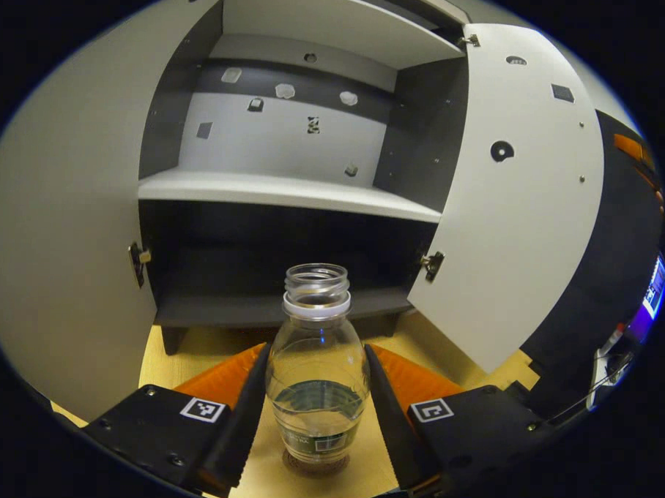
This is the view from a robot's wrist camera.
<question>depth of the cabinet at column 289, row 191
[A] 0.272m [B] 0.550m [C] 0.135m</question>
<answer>A</answer>
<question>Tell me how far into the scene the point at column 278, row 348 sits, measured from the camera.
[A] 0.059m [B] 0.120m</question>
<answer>B</answer>
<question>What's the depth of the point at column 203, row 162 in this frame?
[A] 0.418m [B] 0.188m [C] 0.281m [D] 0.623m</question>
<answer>A</answer>
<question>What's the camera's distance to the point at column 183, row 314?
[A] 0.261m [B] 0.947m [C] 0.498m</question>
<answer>A</answer>
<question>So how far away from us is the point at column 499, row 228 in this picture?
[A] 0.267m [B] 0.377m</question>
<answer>A</answer>
